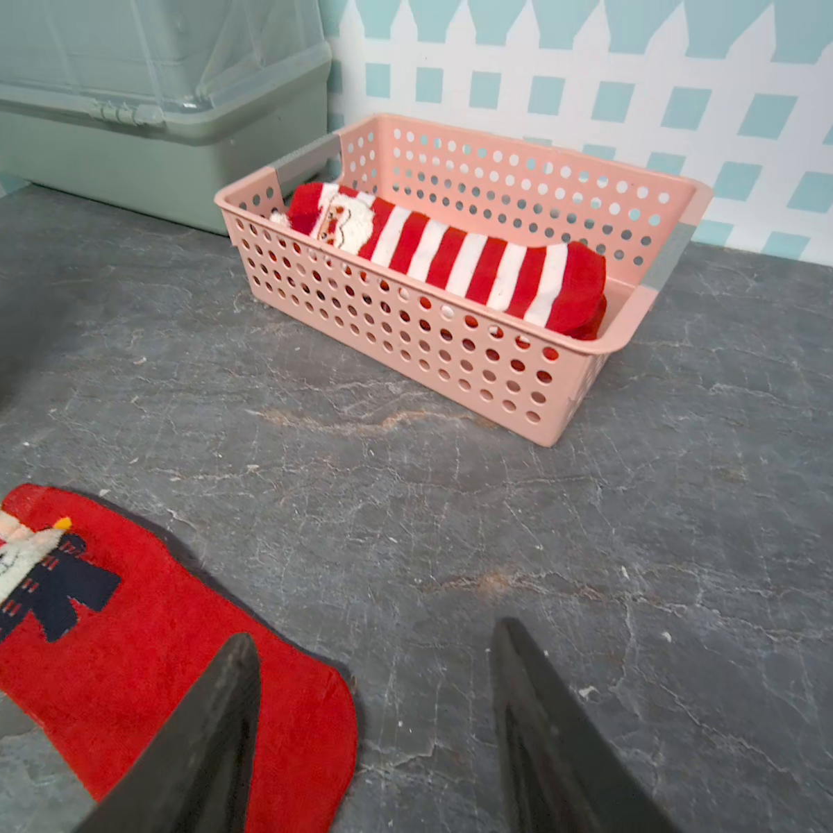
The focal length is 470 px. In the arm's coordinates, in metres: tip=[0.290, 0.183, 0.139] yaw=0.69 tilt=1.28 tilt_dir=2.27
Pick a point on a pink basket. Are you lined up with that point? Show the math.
Pink basket: pixel (509, 189)
Spot straight below the gripper: (384, 796)
Offset right in the picture ≈ 0.123 m
Offset up in the picture ≈ 0.395 m
Picture right, in the arm's axes = (cos(yaw), sin(yaw)) = (cos(0.69), sin(0.69)) = (0.771, 0.637)
Picture up, in the arm's axes = (-sin(yaw), cos(yaw)) = (-0.637, 0.771)
Move = offset right × picture right + offset up × picture up = 0.123 × (0.771, 0.637) + 0.395 × (-0.637, 0.771) = (-0.157, 0.383) m
Target = tip + move = (0.290, 0.183) + (-0.157, 0.383) = (0.133, 0.566) m
Distance to move = √((-0.157)² + 0.383²) = 0.414 m
Lined up (within 0.02 m)? 0.414 ≥ 0.02, so no
